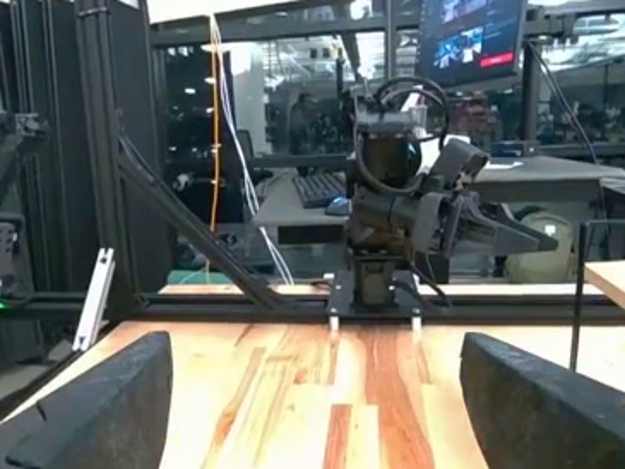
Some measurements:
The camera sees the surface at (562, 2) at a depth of 337.6 cm.
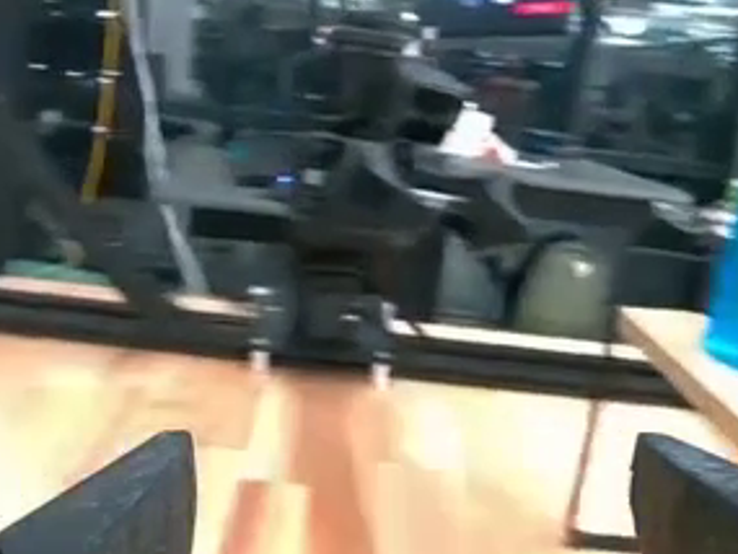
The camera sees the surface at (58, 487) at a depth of 49.2 cm.
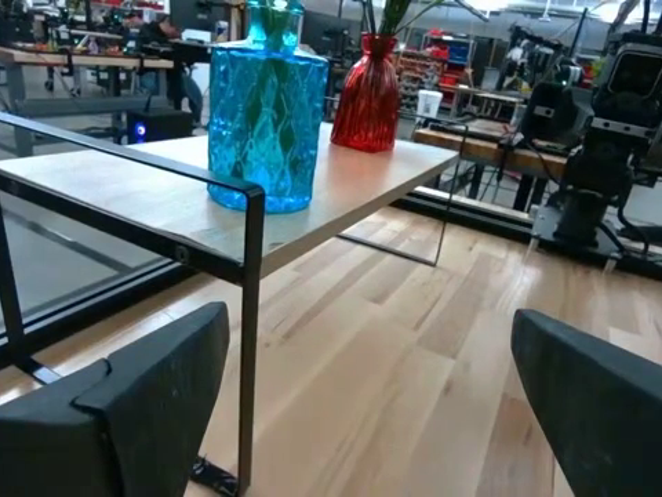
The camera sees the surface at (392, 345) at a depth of 40.4 cm.
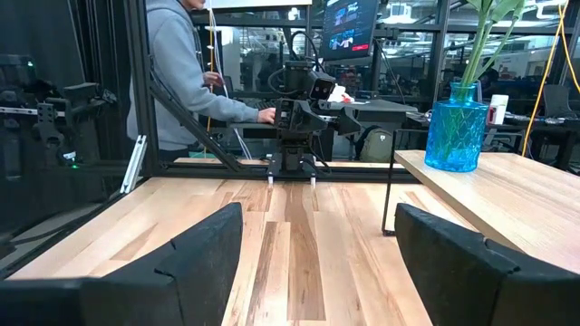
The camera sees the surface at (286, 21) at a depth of 344.8 cm.
